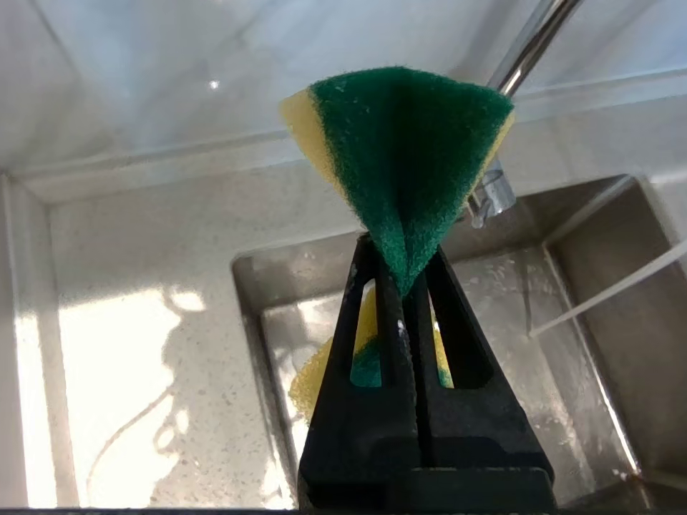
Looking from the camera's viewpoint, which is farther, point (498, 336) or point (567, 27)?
point (498, 336)

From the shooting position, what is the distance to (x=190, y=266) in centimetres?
45.3

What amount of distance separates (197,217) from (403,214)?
41.3 centimetres

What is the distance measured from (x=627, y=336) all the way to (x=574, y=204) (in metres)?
0.192

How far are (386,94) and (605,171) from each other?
0.583 metres

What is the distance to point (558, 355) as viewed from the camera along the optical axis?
68.2 centimetres

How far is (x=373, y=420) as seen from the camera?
0.078 m

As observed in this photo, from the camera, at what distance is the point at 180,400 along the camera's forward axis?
413 mm

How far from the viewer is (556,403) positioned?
0.659 meters

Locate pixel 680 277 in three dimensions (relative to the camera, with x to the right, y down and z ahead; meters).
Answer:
(0.394, 0.024, 0.527)

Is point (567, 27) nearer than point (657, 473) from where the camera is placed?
Yes

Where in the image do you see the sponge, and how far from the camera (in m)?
(402, 154), 0.090 m

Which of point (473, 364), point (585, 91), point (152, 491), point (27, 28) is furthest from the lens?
point (585, 91)

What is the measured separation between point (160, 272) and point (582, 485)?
0.610 m

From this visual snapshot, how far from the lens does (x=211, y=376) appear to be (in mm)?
422

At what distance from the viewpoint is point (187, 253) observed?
0.457 metres

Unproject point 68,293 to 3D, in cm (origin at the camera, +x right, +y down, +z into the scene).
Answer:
(-25.2, 3.3, 43.0)

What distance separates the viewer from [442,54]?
42.3cm
